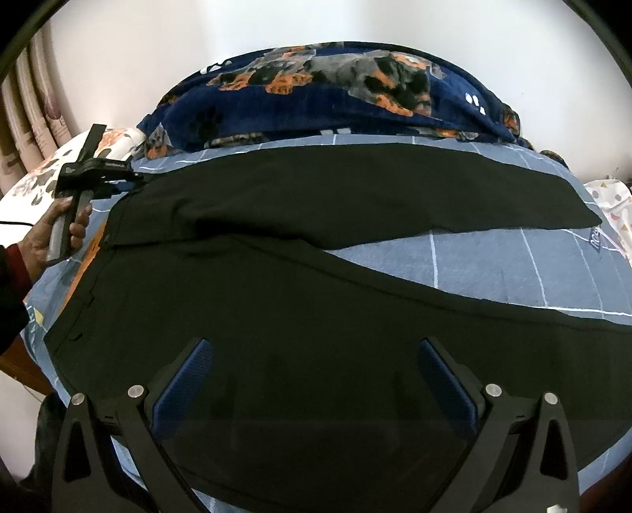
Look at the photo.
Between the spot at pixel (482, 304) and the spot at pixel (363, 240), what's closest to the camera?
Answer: The spot at pixel (482, 304)
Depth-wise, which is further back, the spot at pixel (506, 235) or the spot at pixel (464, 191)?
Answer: The spot at pixel (464, 191)
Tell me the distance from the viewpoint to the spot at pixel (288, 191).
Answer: 0.251 meters
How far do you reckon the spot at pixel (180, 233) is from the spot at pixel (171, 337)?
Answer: 0.119 meters
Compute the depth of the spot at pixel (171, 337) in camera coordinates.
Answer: 0.167 meters
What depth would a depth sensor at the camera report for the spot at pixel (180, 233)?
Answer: 0.233 meters
